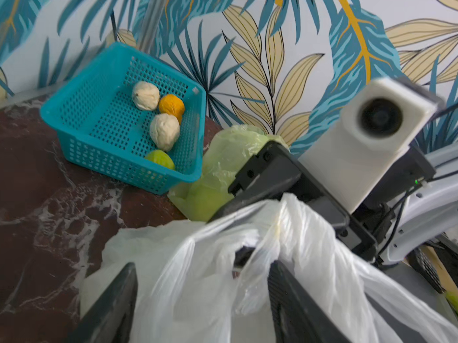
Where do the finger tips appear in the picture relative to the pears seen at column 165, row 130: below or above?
In the picture, the finger tips are below the pears seen at column 165, row 130.
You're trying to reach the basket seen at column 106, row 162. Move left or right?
Going by the photo, left.
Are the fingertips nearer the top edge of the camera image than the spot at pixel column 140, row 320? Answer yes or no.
Yes.
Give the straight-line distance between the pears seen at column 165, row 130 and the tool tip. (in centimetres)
Around 42.5 centimetres to the pears seen at column 165, row 130.
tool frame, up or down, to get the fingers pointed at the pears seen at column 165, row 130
Move the gripper down.
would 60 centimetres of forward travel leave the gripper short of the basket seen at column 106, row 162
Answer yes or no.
No
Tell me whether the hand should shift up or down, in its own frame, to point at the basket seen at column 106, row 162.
Move the gripper down.
